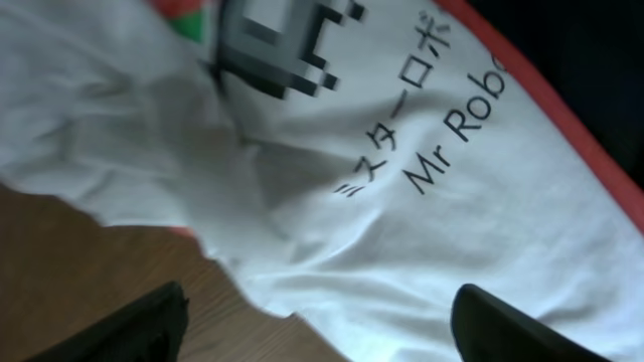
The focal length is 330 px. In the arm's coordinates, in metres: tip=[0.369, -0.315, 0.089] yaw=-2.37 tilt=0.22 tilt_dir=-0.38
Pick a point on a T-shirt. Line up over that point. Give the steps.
T-shirt: pixel (382, 142)
Where the gripper would land: (333, 212)
Gap right in the picture ≈ 0.024 m
Gap up in the picture ≈ 0.037 m
Picture right, in the arm's axes = (cos(yaw), sin(yaw)) = (cos(-2.37), sin(-2.37)) = (-0.717, -0.697)
Picture up, in the arm's axes = (-sin(yaw), cos(yaw)) = (0.697, -0.717)
Move = gap right × picture right + gap up × picture up = 0.024 × (-0.717, -0.697) + 0.037 × (0.697, -0.717) = (0.009, -0.043) m
Target = tip + move = (0.369, -0.315) + (0.009, -0.043) = (0.378, -0.358) m
Length of the move = √(0.009² + (-0.043)²) = 0.044 m
Lined up to begin with (within 0.02 m)? 0.044 ≥ 0.02, so no
